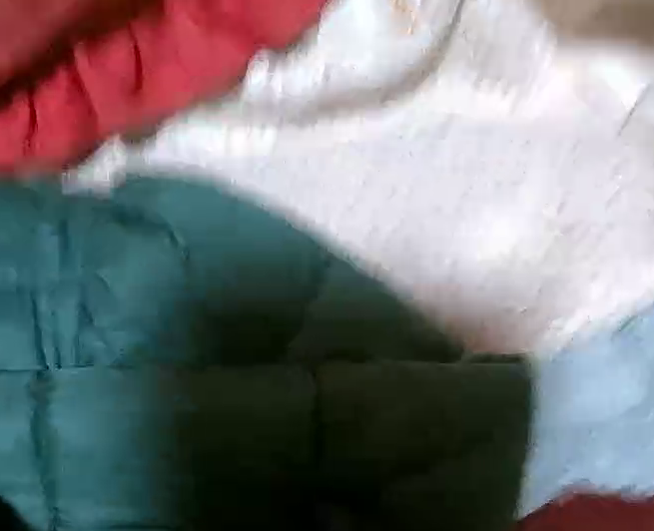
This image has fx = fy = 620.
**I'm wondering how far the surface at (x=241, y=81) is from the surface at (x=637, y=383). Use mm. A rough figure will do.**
Going straight from the surface at (x=637, y=383) to the surface at (x=241, y=81) covers 154 millimeters.

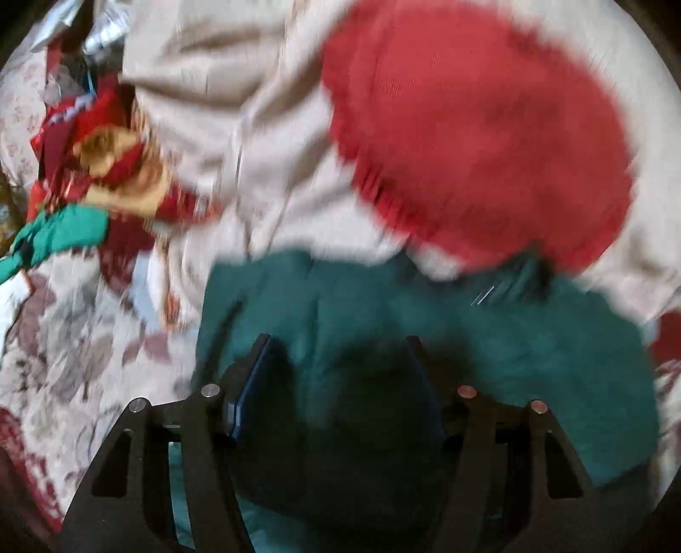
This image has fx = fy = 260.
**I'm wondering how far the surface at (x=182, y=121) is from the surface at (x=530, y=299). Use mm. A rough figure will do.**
Going straight from the surface at (x=530, y=299) to the surface at (x=182, y=121) covers 558 millimeters.

